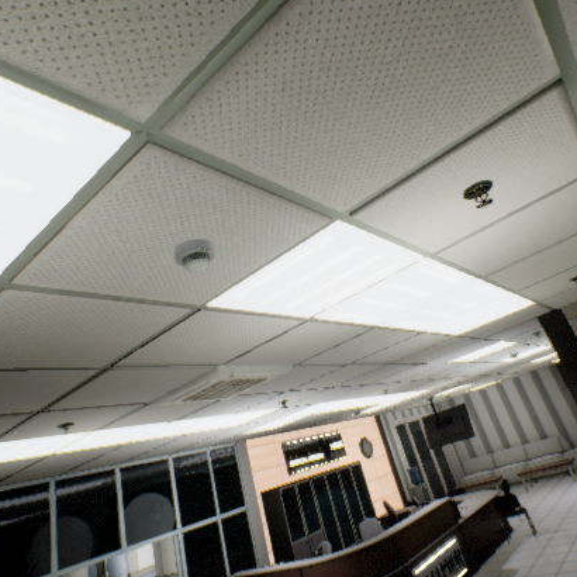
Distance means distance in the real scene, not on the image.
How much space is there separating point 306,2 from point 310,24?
6cm

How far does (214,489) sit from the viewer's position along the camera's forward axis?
9.35 metres

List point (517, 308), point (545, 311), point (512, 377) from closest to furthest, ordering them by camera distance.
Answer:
point (517, 308), point (545, 311), point (512, 377)

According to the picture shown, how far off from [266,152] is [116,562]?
16028 millimetres

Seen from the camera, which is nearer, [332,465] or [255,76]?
[255,76]

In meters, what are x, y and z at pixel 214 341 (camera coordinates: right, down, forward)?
(-0.51, 0.35, 3.19)

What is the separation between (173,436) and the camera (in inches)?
273

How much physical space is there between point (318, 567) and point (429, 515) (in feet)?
7.99

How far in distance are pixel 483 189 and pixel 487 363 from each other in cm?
859

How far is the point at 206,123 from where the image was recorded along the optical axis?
4.15 feet

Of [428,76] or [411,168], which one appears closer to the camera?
[428,76]

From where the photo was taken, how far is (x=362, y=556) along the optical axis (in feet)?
22.4

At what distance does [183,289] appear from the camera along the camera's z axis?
2.27 m

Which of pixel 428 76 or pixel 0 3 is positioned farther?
pixel 428 76

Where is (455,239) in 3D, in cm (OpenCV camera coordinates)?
(99, -30, 262)

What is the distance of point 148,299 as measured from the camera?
2.27 m

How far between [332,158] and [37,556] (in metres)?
7.64

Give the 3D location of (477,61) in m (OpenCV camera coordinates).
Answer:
(0.58, -0.70, 1.30)

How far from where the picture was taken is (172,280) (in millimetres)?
2148

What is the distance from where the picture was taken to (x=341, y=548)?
10.5 meters

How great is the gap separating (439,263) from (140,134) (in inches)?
87.8

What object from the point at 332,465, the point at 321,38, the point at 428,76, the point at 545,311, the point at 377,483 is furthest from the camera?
the point at 377,483

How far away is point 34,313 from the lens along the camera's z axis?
2.09 meters
